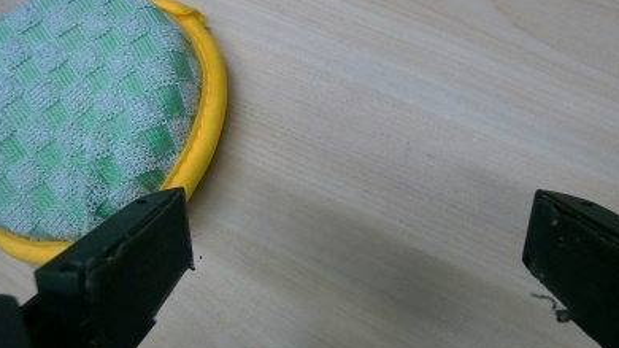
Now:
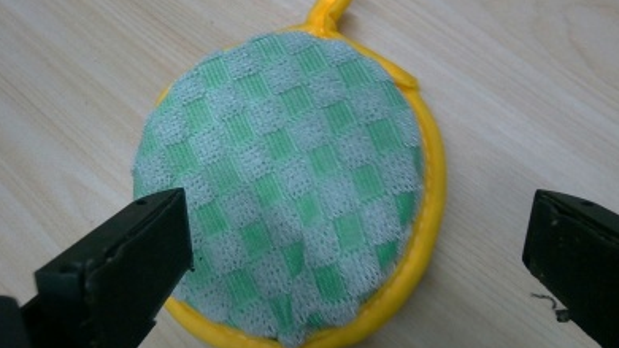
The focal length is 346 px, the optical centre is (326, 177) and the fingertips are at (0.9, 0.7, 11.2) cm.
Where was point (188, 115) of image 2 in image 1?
out of view
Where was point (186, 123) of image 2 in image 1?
out of view
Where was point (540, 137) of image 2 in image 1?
[312, 36]
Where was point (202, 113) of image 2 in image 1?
out of view
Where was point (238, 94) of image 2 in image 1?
[23, 44]
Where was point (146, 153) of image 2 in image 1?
out of view
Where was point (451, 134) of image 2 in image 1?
[240, 51]
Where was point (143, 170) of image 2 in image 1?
out of view
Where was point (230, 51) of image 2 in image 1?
[13, 10]
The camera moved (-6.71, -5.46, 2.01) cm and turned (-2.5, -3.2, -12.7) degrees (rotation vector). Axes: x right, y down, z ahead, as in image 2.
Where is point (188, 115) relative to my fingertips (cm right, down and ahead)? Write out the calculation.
Same point in image 1: out of view, so can't triangulate
Depth by eye ≈ 12.0 cm
Right of the camera = (x − centre x) × depth / focal length = (188 − 326) × 12.0 / 346 = -4.8 cm
Down from the camera = (y − centre y) × depth / focal length = (115 − 177) × 12.0 / 346 = -2.2 cm
Offset = (right, down, depth) − fingertips = (-4.8, -2.2, 12.0) − (0.9, 0.7, 11.2) = (-5.7, -2.9, 0.8) cm
If I closed now, would that point be between the fingertips? no
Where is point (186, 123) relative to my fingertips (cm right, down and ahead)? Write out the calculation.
Same point in image 1: out of view, so can't triangulate
Depth by eye ≈ 12.0 cm
Right of the camera = (x − centre x) × depth / focal length = (186 − 326) × 12.0 / 346 = -4.9 cm
Down from the camera = (y − centre y) × depth / focal length = (123 − 177) × 12.0 / 346 = -1.9 cm
Offset = (right, down, depth) − fingertips = (-4.9, -1.9, 12.0) − (0.9, 0.7, 11.2) = (-5.8, -2.6, 0.8) cm
If I closed now, would that point be between the fingertips? no
